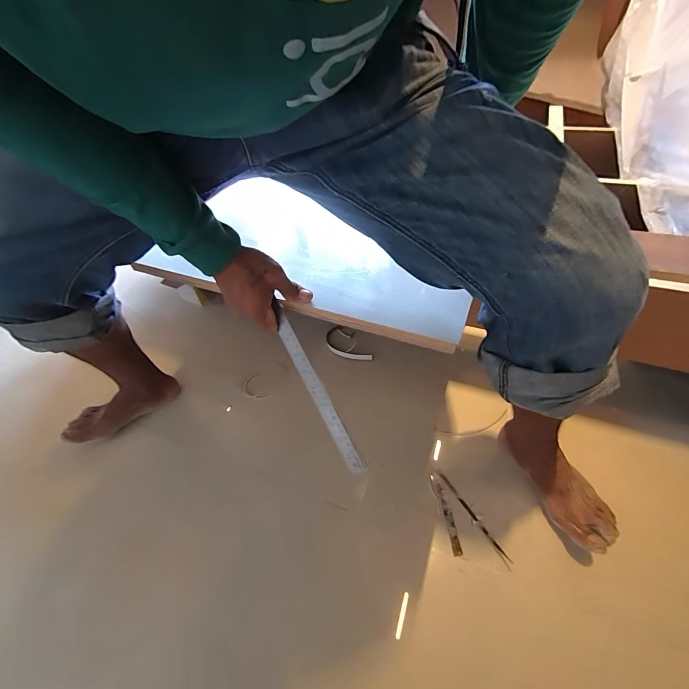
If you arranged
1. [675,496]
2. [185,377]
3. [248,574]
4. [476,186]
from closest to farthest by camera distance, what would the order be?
[476,186], [675,496], [248,574], [185,377]

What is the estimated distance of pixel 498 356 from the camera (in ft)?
1.38

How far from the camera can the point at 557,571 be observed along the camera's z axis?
0.52 meters

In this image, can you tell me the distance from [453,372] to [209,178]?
62.4 centimetres

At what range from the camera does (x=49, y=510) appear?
2.651 feet

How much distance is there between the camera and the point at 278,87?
0.734 ft

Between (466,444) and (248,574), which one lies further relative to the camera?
(248,574)

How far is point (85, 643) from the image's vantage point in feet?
2.00

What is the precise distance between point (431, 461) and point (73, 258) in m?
0.65

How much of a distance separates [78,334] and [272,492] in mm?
645

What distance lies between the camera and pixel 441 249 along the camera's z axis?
1.074 feet

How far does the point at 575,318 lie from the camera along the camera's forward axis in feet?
0.94

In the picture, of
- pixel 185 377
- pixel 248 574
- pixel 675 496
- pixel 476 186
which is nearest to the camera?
pixel 476 186

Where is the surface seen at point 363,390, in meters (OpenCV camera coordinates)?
(0.047, 0.109, 0.791)

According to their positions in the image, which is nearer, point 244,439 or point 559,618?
point 559,618

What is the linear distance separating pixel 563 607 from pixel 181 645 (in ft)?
2.39

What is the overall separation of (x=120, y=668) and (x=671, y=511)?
100.2cm

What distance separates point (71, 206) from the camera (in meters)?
0.40

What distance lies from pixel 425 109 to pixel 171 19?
7.80 inches

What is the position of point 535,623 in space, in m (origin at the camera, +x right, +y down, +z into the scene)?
(0.281, 0.410, 0.485)

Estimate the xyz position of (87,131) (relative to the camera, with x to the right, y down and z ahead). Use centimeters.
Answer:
(-21.3, -17.8, 27.6)

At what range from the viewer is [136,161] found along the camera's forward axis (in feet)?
1.03

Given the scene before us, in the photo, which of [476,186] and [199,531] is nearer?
[476,186]
